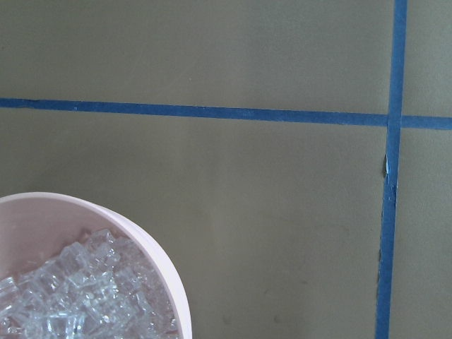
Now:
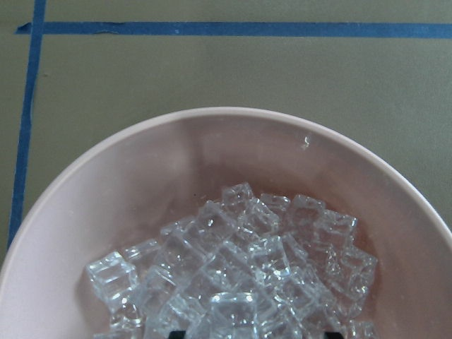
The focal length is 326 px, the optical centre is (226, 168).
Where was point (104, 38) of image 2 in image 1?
[24, 111]
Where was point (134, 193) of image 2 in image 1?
[17, 236]
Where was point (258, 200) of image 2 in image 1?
[110, 242]
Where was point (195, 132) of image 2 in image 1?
[36, 203]
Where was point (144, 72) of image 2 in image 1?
[51, 138]
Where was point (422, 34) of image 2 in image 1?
[249, 116]
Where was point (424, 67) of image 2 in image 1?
[249, 142]
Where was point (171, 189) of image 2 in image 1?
[51, 232]
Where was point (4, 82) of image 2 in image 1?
out of view
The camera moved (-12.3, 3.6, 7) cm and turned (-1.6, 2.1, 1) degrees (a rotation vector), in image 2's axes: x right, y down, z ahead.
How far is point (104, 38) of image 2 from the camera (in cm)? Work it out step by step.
Same point in image 1: (24, 111)
Lens distortion: small
Without the rotation = (24, 111) rotated by (1.6, -2.1, -1) degrees = (5, 104)
Parallax in x = 5 - 104 = -99 px
Pixels from centre = 5 - 226 = -221 px
Depth = (focal length * move right - pixels from centre * move ahead) / parallax = (326 * (-12.3) - (-221) * 7) / (-99) = (-4009.8 - (-1547)) / (-99) = -2462.8 / (-99) = 24.9 cm
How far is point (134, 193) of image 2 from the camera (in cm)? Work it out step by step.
Same point in image 1: (17, 236)
Lens distortion: small
Without the rotation = (17, 236) rotated by (1.6, -2.1, -1) degrees = (2, 232)
Parallax in x = 2 - 134 = -132 px
Pixels from centre = 2 - 226 = -224 px
Depth = (focal length * move right - pixels from centre * move ahead) / parallax = (326 * (-12.3) - (-224) * 7) / (-132) = (-4009.8 - (-1568)) / (-132) = -2441.8 / (-132) = 18.5 cm
